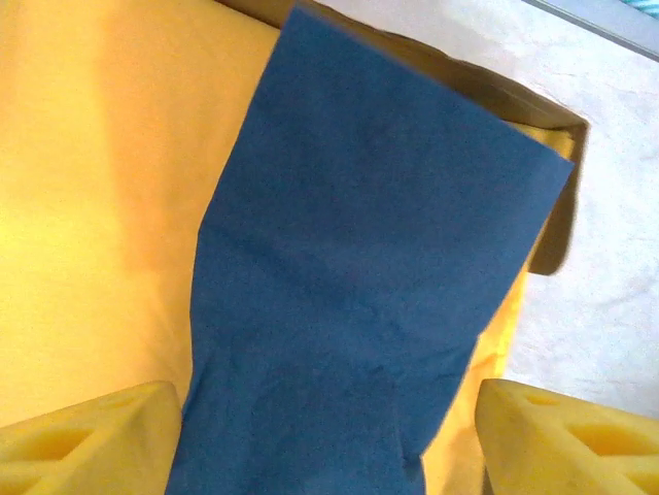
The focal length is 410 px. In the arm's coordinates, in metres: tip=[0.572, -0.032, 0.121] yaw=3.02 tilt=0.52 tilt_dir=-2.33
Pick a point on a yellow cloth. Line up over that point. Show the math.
Yellow cloth: pixel (127, 93)
Spot straight below the gripper: (276, 342)
Offset right in the image ≈ -0.046 m
Offset up in the image ≈ 0.082 m
Image right, in the arm's axes = (cos(yaw), sin(yaw)) = (cos(3.02), sin(3.02)) = (-0.993, 0.121)
Image up, in the arm's axes = (-sin(yaw), cos(yaw)) = (-0.121, -0.993)
Move = offset right × image right + offset up × image up = -0.046 × (-0.993, 0.121) + 0.082 × (-0.121, -0.993) = (0.036, -0.087) m
Target = tip + move = (0.572, -0.032) + (0.036, -0.087) = (0.608, -0.119) m
Length of the move = √(0.036² + (-0.087)²) = 0.094 m
Already lined up (within 0.02 m)? 0.094 ≥ 0.02, so no
